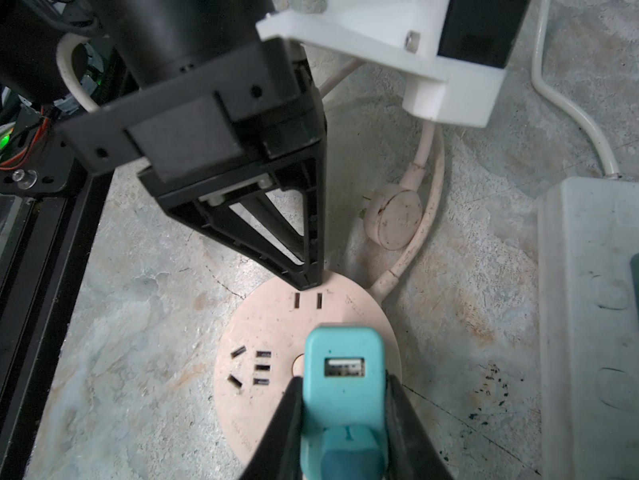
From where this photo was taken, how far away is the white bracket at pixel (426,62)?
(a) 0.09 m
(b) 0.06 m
a

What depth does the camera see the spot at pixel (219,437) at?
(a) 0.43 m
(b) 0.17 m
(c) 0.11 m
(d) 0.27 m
b

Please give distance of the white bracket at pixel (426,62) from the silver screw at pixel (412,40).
0.01 m

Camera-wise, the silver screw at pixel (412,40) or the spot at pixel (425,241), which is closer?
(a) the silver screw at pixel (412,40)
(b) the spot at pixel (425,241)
a

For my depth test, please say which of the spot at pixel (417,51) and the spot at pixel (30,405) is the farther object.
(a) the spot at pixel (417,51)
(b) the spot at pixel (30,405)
b

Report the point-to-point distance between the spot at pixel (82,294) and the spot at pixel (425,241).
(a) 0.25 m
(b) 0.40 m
a

